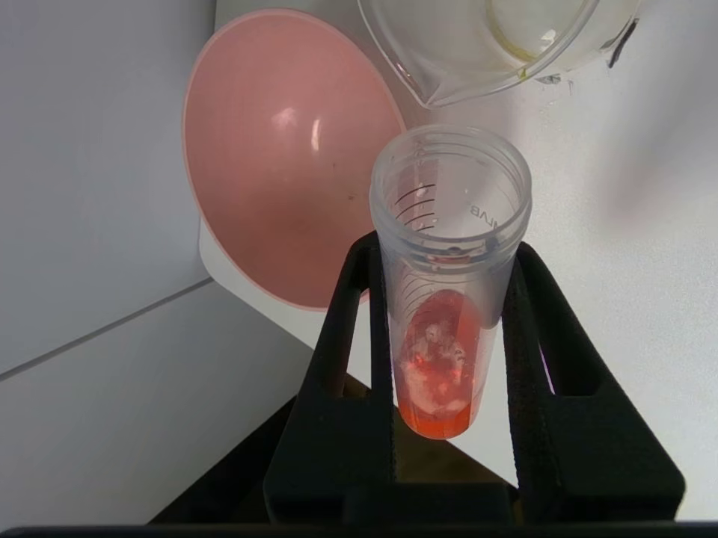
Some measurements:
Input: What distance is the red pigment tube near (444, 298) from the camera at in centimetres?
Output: 10.6
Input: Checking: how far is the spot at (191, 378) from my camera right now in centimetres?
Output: 54.1
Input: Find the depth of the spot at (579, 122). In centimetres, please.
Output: 22.9
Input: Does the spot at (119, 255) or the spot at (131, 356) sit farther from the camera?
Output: spot at (131, 356)
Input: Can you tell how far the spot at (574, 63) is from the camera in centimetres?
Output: 21.8
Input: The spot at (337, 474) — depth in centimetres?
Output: 6.9
